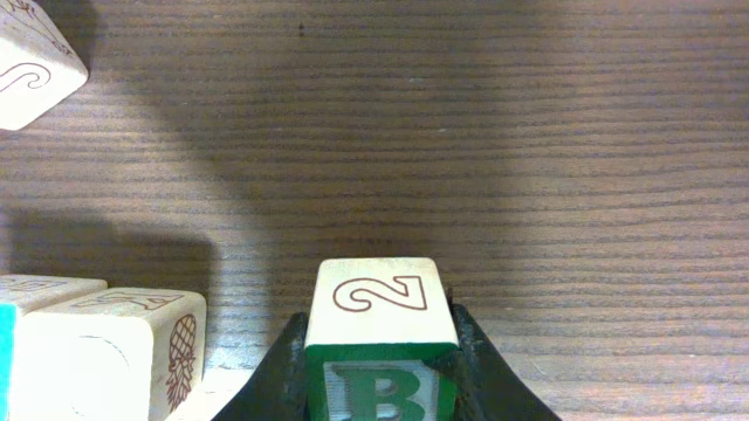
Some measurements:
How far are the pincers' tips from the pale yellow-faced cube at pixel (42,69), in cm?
11.4 cm

